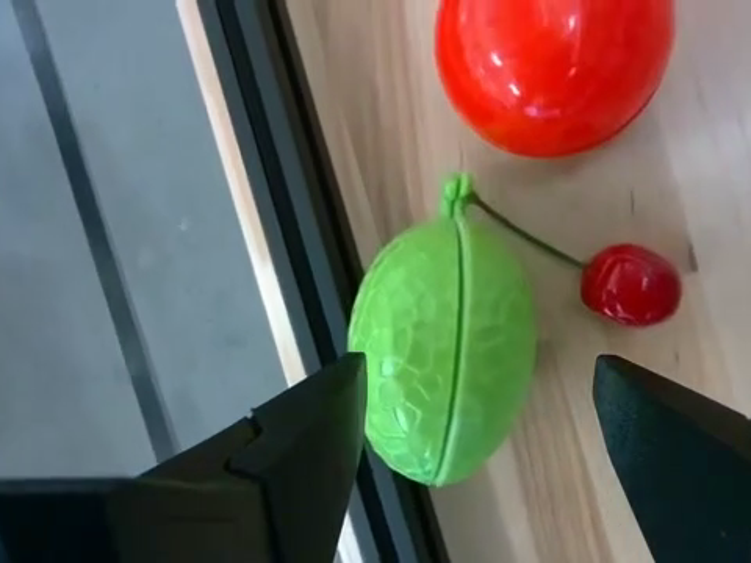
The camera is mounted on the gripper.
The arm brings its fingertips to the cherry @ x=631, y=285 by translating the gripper 38 mm right, 13 mm up and 22 mm forward.
